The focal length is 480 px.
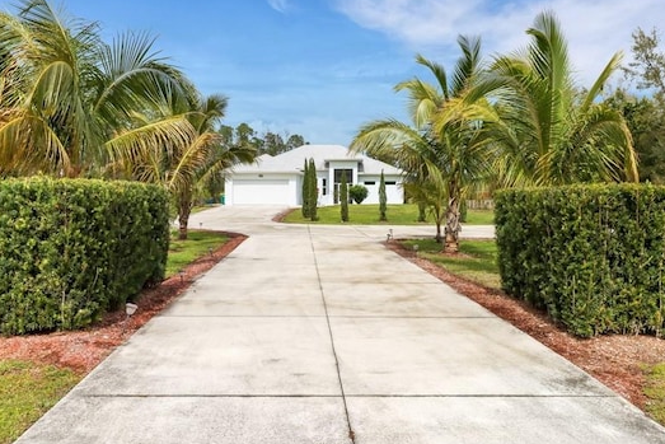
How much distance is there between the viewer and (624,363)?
15.4 ft

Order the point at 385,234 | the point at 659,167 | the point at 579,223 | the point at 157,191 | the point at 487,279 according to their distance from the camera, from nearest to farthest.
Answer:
1. the point at 579,223
2. the point at 157,191
3. the point at 487,279
4. the point at 385,234
5. the point at 659,167

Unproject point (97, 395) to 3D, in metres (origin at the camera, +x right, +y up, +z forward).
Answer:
(-1.80, -1.33, 3.64)

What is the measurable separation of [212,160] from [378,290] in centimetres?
1032

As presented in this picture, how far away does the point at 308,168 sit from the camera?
90.4 feet

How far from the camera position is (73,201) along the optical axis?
16.2ft

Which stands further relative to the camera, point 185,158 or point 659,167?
point 659,167

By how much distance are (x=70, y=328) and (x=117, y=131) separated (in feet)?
14.0

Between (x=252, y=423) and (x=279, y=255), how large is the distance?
909 centimetres

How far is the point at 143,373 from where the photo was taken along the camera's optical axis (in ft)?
13.5

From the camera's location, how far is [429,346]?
5.03 m

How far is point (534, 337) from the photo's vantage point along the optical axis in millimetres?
5505

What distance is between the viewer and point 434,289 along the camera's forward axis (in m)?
8.11

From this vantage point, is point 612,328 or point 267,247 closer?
point 612,328

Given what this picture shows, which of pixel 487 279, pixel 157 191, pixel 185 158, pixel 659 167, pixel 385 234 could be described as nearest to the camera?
pixel 157 191

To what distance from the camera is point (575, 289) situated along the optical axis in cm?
528

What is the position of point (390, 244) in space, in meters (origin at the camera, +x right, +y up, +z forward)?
(1.84, -0.72, 15.37)

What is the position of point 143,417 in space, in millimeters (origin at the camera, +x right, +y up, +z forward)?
(-1310, -1352, 3293)

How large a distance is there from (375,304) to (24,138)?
542cm

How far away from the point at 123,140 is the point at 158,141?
2.10 ft

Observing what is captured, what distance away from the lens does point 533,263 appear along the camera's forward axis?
620 cm

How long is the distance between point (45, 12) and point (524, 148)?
7784 mm

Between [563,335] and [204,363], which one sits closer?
[204,363]
